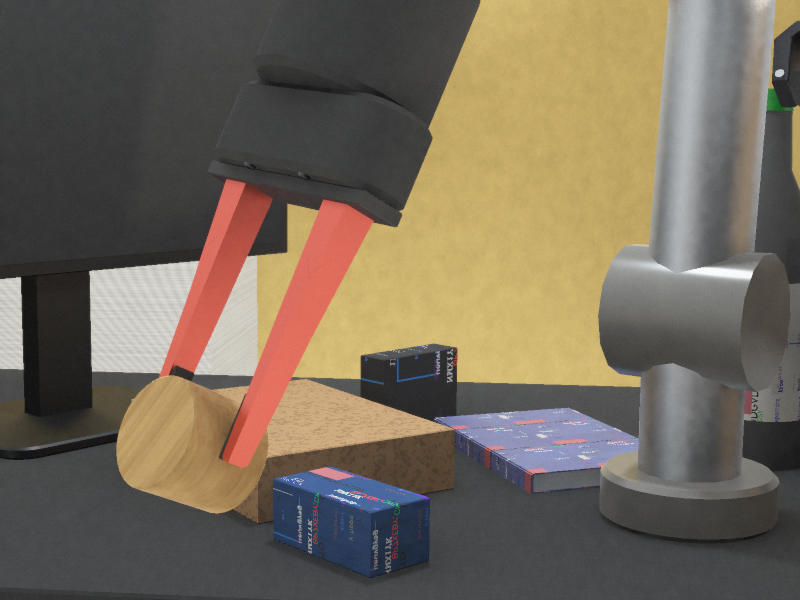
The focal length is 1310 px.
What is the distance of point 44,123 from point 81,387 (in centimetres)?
24.0

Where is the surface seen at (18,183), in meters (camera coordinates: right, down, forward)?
(-0.323, -0.099, 1.108)

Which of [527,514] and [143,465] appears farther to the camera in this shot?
[527,514]

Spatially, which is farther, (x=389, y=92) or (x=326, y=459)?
(x=326, y=459)

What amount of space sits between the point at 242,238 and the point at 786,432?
639 millimetres

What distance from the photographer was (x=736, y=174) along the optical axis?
0.859m

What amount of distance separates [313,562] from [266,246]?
1.845 feet

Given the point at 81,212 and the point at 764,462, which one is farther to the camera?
the point at 81,212

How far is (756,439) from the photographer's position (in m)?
1.039

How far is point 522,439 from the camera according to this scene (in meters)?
1.072

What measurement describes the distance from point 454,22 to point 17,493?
596 millimetres

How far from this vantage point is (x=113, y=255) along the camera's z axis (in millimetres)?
1188

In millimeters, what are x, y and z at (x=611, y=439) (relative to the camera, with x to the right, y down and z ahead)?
(174, 115, 1075)

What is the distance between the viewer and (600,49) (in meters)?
4.771

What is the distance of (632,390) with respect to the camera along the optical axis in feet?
4.431

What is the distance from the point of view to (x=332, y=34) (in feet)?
1.603

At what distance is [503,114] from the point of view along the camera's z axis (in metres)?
4.613
